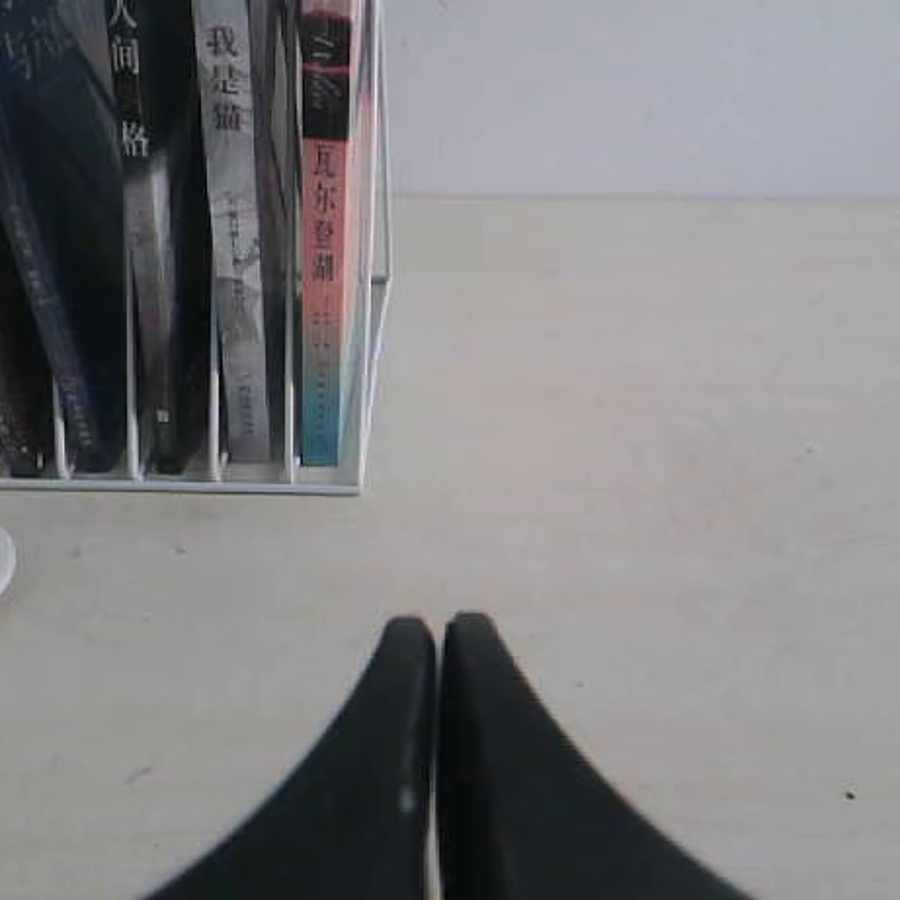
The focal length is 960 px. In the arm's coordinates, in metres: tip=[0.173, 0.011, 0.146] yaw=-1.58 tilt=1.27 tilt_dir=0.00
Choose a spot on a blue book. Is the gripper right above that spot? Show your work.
Blue book: at (38, 217)
Where the gripper would land: below the image
Gap right in the image ~ -0.148 m
Gap up in the image ~ 0.251 m
Image right, in the arm's axes = (cos(yaw), sin(yaw)) = (cos(-1.58), sin(-1.58)) = (-0.009, -1.000)
Image up, in the arm's axes = (-sin(yaw), cos(yaw)) = (1.000, -0.009)
Move = gap right * image right + gap up * image up = -0.148 * (-0.009, -1.000) + 0.251 * (1.000, -0.009) = (0.252, 0.146) m
New position = tip + move = (0.173, 0.011) + (0.252, 0.146) = (0.425, 0.157) m
Distance to move = sqrt(0.252**2 + 0.146**2) = 0.291 m
Lined up (within 0.02 m)? 0.291 >= 0.02, so no
